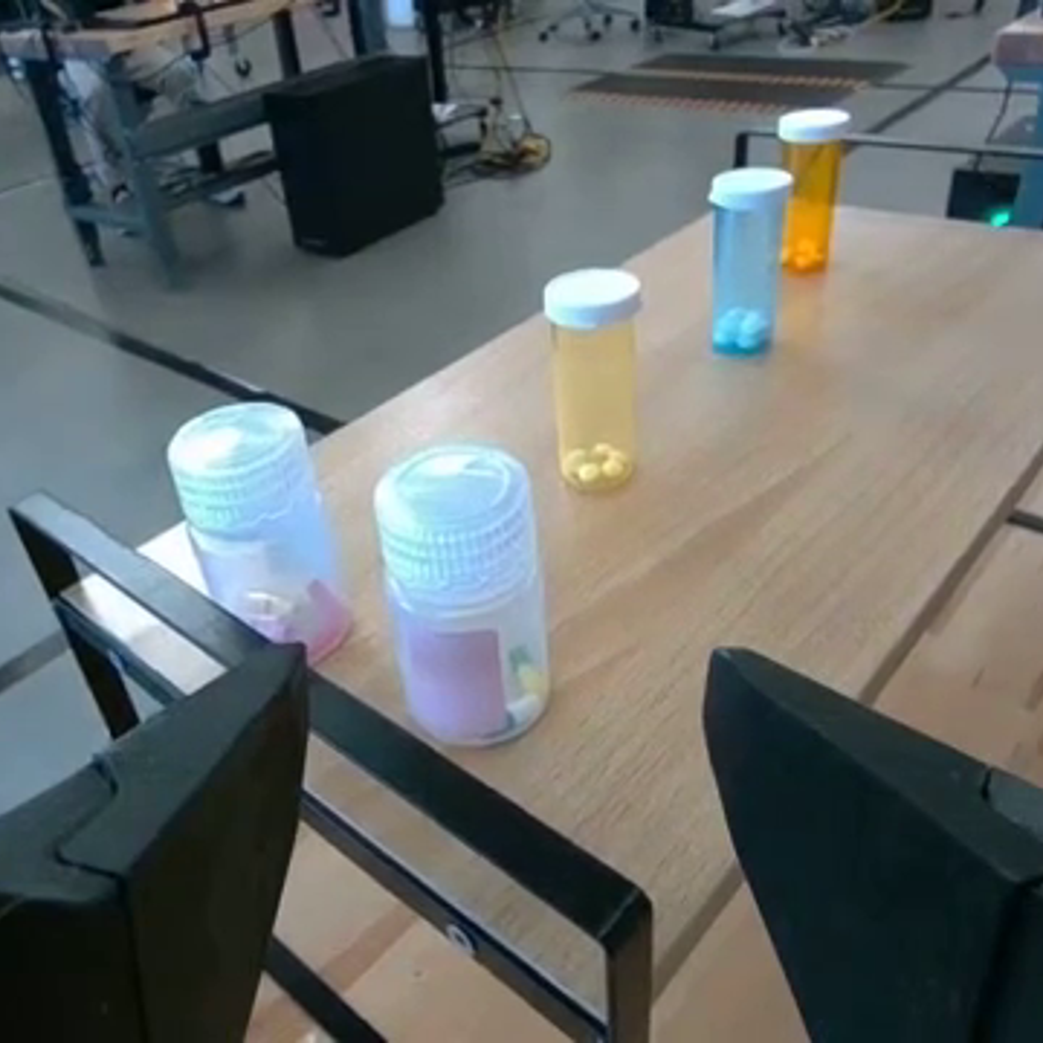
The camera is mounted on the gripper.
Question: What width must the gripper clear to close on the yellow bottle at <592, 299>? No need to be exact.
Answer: 1 inch.

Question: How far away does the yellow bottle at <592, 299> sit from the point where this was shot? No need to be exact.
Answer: 10 inches.

